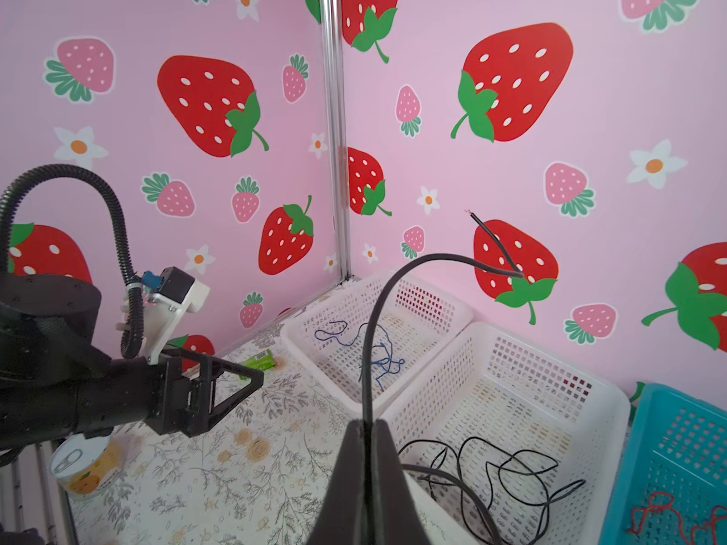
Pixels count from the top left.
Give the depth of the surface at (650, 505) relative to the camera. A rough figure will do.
44 cm
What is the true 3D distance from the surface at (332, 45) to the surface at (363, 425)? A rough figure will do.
82 cm
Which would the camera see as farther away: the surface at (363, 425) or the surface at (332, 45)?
the surface at (332, 45)
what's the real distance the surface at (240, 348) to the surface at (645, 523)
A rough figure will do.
77 cm
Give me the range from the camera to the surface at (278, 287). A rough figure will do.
85 cm
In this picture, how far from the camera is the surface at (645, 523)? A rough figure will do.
43 cm
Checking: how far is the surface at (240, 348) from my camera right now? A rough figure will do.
73 cm
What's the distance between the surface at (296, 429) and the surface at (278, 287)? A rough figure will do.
39 cm
